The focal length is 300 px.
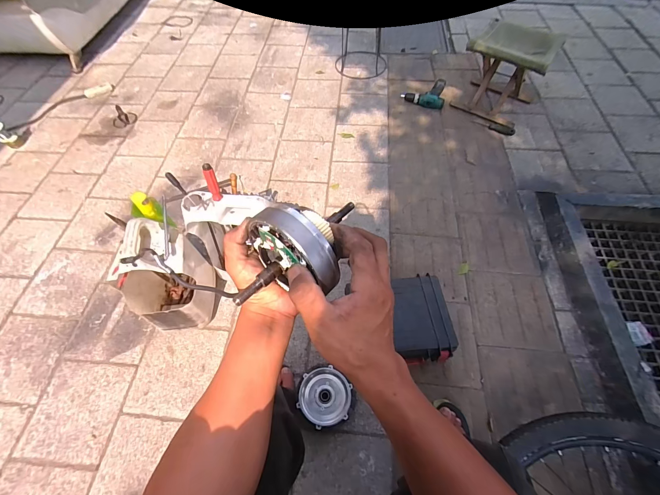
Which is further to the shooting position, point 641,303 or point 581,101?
point 581,101

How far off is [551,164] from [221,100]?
1.52 m

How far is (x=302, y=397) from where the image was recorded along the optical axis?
0.76m

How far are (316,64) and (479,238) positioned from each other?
1268mm

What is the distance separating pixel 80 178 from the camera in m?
1.27

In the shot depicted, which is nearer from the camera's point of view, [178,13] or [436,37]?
[436,37]

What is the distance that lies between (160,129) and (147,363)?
107.5 centimetres

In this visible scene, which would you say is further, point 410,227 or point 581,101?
point 581,101

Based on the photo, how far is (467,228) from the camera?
1.07 metres

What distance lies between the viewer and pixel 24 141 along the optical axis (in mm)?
1378

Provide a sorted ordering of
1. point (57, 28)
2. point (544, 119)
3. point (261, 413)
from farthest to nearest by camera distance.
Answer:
point (57, 28), point (544, 119), point (261, 413)

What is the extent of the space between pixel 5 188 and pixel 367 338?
1.74 meters

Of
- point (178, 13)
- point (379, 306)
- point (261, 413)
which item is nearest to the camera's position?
point (379, 306)

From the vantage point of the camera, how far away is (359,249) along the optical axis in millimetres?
289

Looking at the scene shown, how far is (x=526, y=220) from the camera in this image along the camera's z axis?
42.30 inches

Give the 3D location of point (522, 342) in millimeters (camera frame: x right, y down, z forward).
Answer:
(566, 278, 870)

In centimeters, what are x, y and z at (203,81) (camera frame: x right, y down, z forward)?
(-67.7, -88.6, 158.1)

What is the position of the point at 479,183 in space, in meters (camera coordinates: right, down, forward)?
(0.573, -0.243, 1.133)

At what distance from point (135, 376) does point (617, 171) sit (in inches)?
70.80

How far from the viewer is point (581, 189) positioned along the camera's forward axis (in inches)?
42.77

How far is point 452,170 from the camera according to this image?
3.935 feet

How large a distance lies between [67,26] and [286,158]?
1.48 meters

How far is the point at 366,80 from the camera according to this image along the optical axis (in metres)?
1.53
